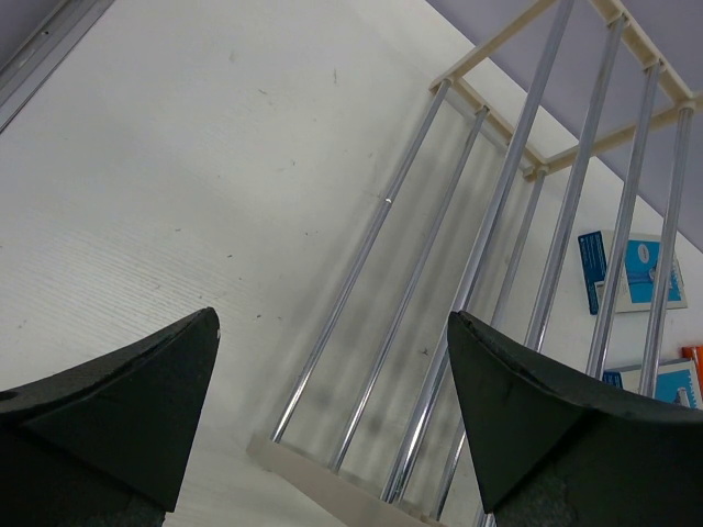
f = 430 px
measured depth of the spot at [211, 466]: 32.9 centimetres
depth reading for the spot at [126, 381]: 8.8 centimetres
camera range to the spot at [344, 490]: 21.2 centimetres
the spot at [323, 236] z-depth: 41.1 centimetres
